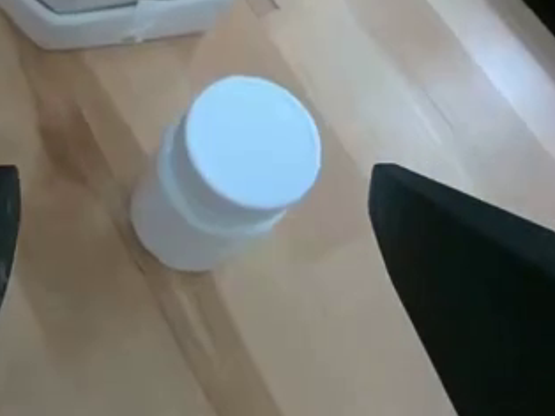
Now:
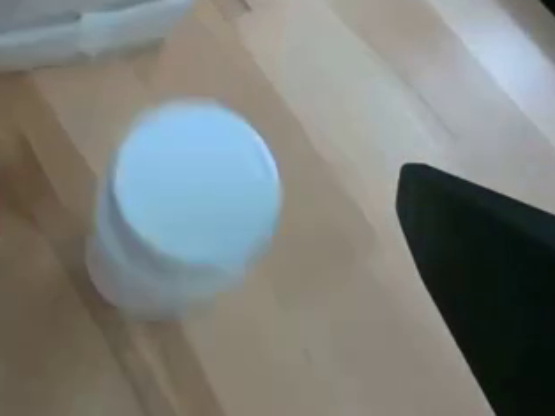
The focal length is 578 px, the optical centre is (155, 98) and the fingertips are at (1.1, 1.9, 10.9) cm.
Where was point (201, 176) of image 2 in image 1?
[259, 138]
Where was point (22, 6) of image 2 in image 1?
out of view
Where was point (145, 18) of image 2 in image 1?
[191, 9]
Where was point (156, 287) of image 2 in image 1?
[210, 235]
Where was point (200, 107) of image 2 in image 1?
[256, 83]
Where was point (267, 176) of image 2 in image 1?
[312, 143]
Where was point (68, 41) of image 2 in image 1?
[121, 25]
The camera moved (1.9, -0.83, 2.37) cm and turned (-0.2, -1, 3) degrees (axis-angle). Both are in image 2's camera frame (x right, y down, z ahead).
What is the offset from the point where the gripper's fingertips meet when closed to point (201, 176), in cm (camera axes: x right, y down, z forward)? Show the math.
Match in image 1: (259, 138)
Lens distortion: small
Corrected for the turn = (259, 138) rotated by (0.2, 1, -3) degrees = (271, 130)
Parallax in x = 271 - 201 = 70 px
Pixels from centre = 271 - 155 = 116 px
Depth = (focal length * move right - pixels from centre * move ahead) / parallax = (578 * 1.9 - 116 * 2.37) / 70 = (1098.2 - 274.92) / 70 = 823.28 / 70 = 11.8 cm
Right of the camera = (x - centre x) * depth / focal length = (201 - 155) * 11.8 / 578 = 0.9 cm
Down from the camera = (y - centre y) * depth / focal length = (176 - 98) * 11.8 / 578 = 1.6 cm
From the fingertips = (right, down, depth) - fingertips = (0.9, 1.6, 11.8) - (1.1, 1.9, 10.9) = (-0.2, -0.3, 0.9) cm
Between the fingers? maybe
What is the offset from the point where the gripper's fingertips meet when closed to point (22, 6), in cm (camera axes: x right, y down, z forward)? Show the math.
Match in image 1: out of view, so can't triangulate
Estimated depth ≈ 17.1 cm
Right of the camera = (x - centre x) * depth / focal length = (22 - 155) * 17.1 / 578 = -3.9 cm
Down from the camera = (y - centre y) * depth / focal length = (6 - 98) * 17.1 / 578 = -2.7 cm
From the fingertips = (right, down, depth) - fingertips = (-3.9, -2.7, 17.1) - (1.1, 1.9, 10.9) = (-5.0, -4.6, 6.2) cm
Between the fingers? no
